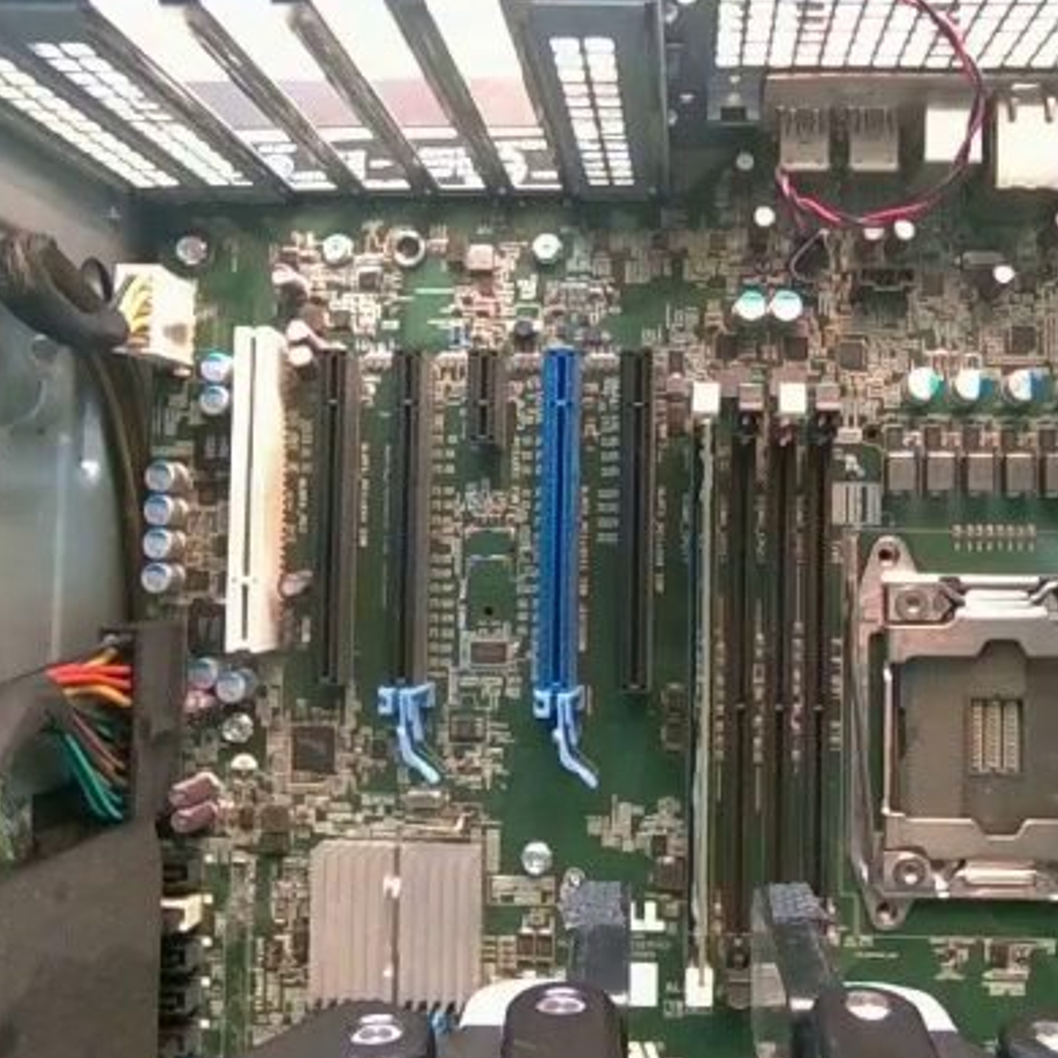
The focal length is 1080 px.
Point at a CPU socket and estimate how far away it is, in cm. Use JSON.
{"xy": [991, 708], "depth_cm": 28.2}
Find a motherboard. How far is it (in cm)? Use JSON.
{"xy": [708, 550], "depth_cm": 28.4}
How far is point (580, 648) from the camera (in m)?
0.288
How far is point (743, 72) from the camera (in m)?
0.260
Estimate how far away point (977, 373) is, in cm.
28.0
